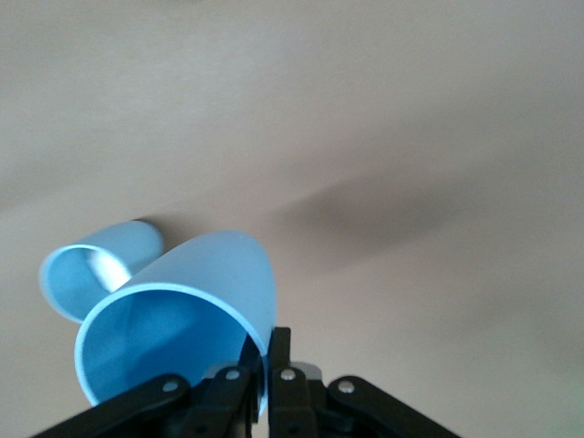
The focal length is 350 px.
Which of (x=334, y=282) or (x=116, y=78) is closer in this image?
(x=116, y=78)

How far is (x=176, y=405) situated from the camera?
10.5 cm

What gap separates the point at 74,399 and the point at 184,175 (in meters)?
0.357

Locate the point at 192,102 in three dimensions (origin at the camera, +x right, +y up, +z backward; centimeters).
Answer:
(-10.2, 11.9, -35.4)

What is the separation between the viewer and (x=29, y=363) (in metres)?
0.458

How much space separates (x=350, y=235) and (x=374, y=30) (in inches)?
8.17

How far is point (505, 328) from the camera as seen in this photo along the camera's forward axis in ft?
1.416

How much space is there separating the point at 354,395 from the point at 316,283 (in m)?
0.312

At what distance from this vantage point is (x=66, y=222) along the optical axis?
39.7 cm

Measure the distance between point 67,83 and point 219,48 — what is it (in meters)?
0.159

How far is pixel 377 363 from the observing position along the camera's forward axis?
450mm

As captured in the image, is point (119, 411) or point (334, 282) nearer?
point (119, 411)

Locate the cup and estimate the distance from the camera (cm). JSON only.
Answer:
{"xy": [182, 319], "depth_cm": 20.6}

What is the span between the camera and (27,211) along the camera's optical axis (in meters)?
0.393

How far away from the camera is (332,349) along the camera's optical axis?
0.444 meters

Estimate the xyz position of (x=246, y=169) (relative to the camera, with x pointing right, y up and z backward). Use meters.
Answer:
(-0.050, 0.054, -0.374)

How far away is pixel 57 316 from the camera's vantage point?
43.6cm

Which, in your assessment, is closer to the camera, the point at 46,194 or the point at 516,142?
the point at 516,142
